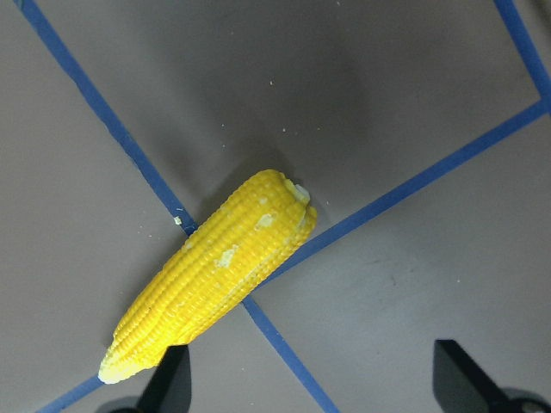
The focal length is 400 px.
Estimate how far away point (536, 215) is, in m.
0.272
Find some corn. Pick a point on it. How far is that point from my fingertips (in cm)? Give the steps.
Where the fingertips would meet: at (308, 351), depth ≈ 16.0 cm
Corn: at (267, 218), depth ≈ 22.1 cm
Ahead = object depth − fingertip depth = 22.1 − 16.0 = 6.1 cm
Right of the fingertips ≈ -1.8 cm
Down from the fingertips ≈ -5.1 cm
Distance = √(ahead² + right² + down²) = √(6.1² + (-1.8)² + (-5.1)²) = 8.2 cm
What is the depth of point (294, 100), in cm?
25.2
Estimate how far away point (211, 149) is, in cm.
25.9
